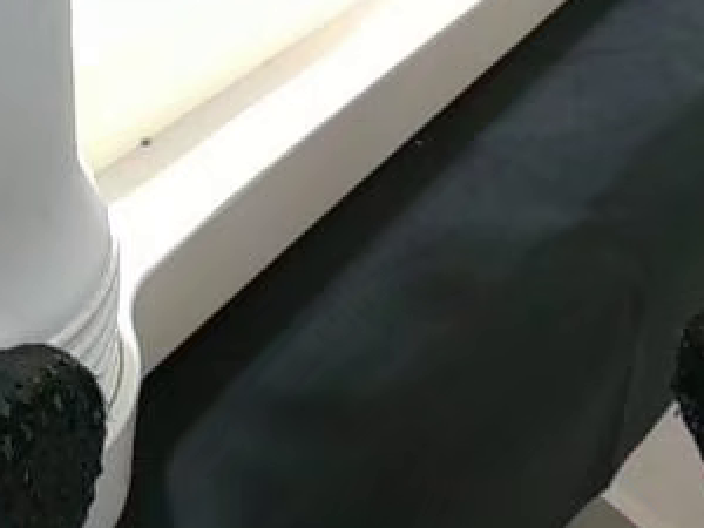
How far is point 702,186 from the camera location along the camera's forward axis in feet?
1.055

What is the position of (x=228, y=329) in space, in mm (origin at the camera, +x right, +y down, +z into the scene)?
(-30, 16, 229)

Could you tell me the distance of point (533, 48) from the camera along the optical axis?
352 millimetres

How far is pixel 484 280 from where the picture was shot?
257mm

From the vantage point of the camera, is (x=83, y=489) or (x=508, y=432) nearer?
(x=83, y=489)

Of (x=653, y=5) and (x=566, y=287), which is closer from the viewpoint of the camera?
(x=566, y=287)

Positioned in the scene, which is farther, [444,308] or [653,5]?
[653,5]

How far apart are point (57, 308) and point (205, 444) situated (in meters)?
0.081

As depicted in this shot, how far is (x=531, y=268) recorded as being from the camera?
0.266 m

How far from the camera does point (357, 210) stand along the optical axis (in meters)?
0.269

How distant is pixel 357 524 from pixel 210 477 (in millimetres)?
37

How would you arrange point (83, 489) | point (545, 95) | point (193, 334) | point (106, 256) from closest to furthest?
point (83, 489) → point (106, 256) → point (193, 334) → point (545, 95)

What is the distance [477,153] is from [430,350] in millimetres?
82

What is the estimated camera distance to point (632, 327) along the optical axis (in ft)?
0.964

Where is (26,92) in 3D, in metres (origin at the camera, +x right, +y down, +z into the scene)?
(-0.039, -0.020, 0.113)

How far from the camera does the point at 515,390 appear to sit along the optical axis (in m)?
0.255

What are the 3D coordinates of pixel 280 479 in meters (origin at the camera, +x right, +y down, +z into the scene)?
(-0.016, 0.047, 0.207)

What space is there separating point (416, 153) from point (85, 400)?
0.677ft

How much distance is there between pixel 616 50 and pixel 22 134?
0.916 feet

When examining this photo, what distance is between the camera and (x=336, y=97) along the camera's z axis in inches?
9.87

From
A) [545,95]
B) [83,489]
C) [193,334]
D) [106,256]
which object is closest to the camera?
[83,489]

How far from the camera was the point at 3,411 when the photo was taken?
0.080 metres
